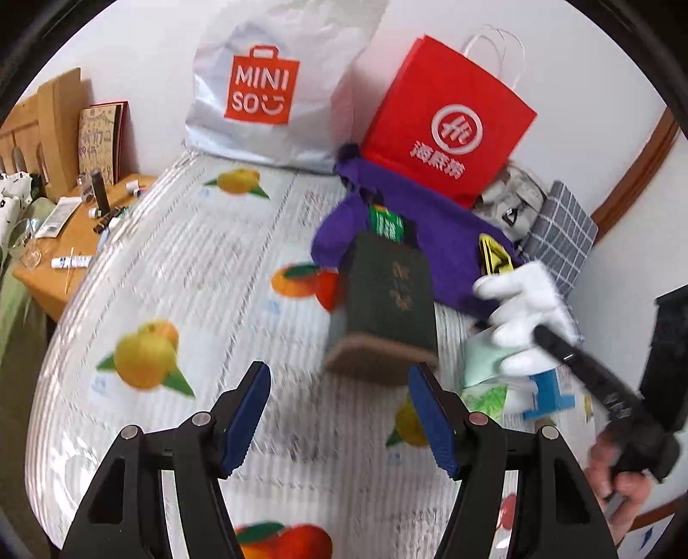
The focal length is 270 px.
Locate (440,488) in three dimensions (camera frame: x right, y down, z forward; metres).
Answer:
(0.095, 0.178, 0.188)

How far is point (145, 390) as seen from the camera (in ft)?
0.50

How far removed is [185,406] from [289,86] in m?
0.33

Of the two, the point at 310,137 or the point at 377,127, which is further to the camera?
the point at 377,127

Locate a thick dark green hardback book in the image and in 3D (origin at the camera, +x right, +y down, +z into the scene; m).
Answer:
[387,293], at (0.037, -0.005, 0.204)

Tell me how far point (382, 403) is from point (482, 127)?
1.367 ft

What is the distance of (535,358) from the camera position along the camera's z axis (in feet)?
0.53

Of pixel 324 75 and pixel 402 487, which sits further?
pixel 324 75

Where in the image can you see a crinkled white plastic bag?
[275,82]

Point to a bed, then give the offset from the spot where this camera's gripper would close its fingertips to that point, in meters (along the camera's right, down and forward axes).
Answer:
(181, 275), offset (-0.147, -0.056, 0.083)

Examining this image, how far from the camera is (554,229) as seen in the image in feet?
1.22

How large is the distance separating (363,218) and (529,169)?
37.8 centimetres

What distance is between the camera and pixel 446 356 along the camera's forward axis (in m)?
0.28

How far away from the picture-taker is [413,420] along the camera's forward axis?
22.1 cm

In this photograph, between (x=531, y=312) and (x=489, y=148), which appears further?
(x=489, y=148)

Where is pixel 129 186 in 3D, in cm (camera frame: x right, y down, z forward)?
(-48.3, -25.9, 42.3)

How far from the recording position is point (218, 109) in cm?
24.7

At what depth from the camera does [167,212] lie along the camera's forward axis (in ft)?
0.80

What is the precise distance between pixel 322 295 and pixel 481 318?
9.07 inches

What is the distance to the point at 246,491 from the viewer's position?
0.14 meters
